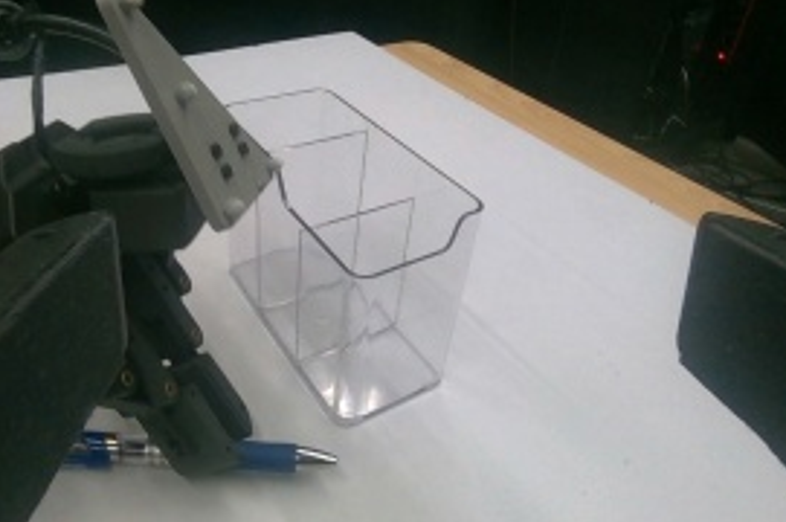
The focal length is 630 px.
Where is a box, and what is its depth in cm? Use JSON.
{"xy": [355, 236], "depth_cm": 27.8}
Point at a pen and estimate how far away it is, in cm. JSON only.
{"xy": [102, 450], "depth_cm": 25.3}
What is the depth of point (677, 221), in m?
0.434
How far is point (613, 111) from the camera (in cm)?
166.1
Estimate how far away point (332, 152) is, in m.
0.302
